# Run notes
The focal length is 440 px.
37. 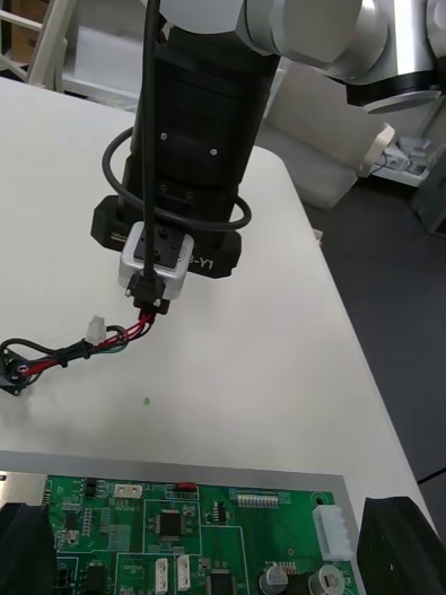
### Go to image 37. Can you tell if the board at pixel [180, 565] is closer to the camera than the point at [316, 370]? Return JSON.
{"estimate": true}

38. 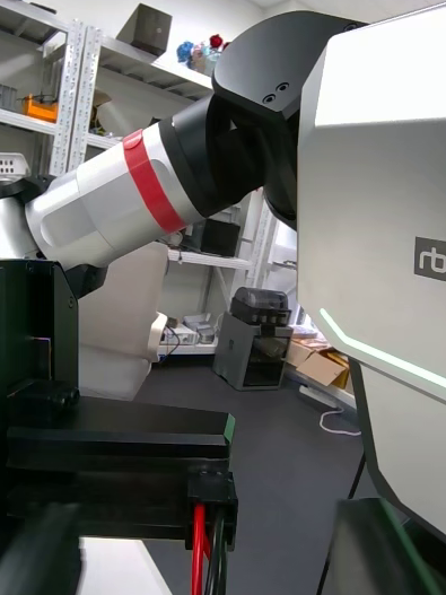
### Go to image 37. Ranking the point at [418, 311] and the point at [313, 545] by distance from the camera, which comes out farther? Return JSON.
{"estimate": "point at [418, 311]"}

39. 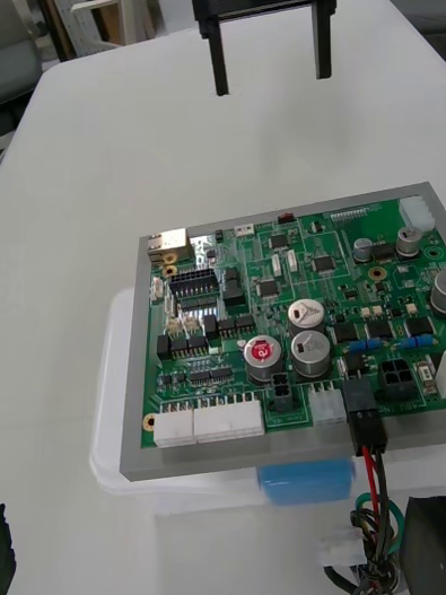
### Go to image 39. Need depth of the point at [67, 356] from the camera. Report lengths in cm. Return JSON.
{"estimate_cm": 46.0}

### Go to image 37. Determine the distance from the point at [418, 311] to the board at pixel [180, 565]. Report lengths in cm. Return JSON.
{"estimate_cm": 242.9}

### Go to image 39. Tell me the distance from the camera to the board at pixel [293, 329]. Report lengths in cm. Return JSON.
{"estimate_cm": 21.9}

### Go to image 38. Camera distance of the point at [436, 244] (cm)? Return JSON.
{"estimate_cm": 17.3}

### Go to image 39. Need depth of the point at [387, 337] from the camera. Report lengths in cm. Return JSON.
{"estimate_cm": 21.6}

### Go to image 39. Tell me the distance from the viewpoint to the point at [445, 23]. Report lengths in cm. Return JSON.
{"estimate_cm": 144.6}

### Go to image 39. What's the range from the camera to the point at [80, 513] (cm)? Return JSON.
{"estimate_cm": 34.9}

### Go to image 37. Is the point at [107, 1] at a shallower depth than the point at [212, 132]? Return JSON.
{"estimate": false}

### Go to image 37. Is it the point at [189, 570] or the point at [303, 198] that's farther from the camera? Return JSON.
{"estimate": "point at [303, 198]"}

